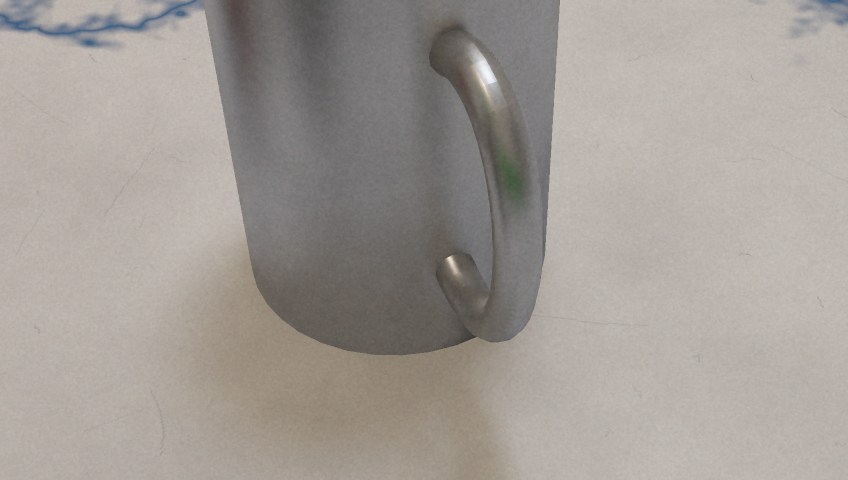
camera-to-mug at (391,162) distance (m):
0.25
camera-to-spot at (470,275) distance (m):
0.27
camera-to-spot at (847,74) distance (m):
0.37
